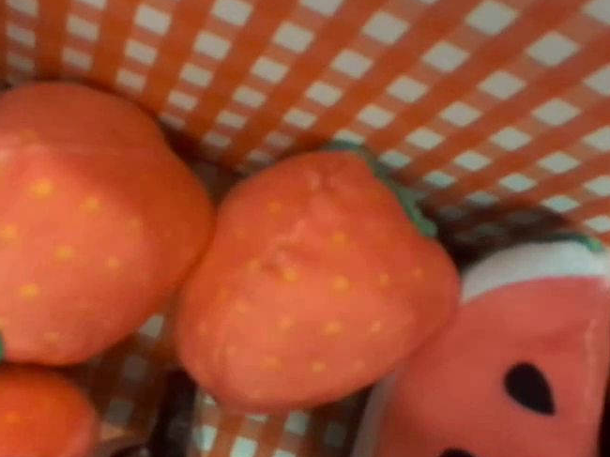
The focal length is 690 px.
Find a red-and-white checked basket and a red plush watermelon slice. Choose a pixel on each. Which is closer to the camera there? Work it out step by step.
Red-and-white checked basket: at (582, 108), depth ≈ 11.0 cm
Red plush watermelon slice: at (480, 406), depth ≈ 13.7 cm
Comparison: 11.0 < 13.7
Closer: red-and-white checked basket
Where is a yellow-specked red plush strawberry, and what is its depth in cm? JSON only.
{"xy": [316, 281], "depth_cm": 13.1}
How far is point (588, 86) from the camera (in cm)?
10.5
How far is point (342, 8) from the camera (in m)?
0.11
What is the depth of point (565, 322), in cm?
13.5
